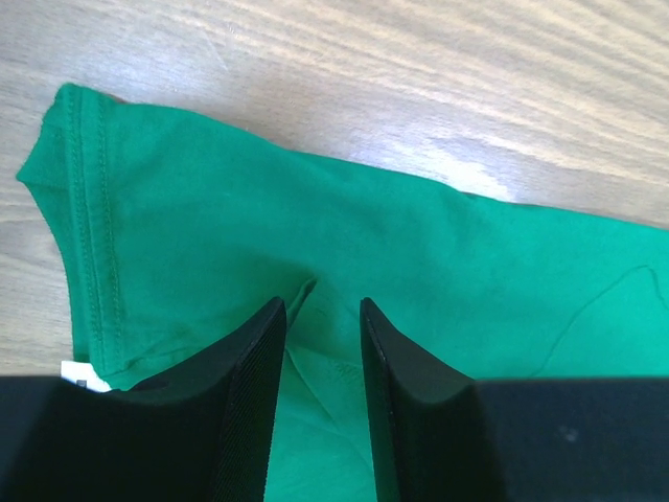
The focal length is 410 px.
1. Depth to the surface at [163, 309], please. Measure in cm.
15.8 centimeters
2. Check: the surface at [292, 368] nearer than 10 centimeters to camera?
no
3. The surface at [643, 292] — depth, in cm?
22.8 centimeters
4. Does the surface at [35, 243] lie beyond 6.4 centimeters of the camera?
yes
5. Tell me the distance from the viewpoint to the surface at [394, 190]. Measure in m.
0.169 meters
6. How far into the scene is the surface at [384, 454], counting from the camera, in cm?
8.3 centimeters
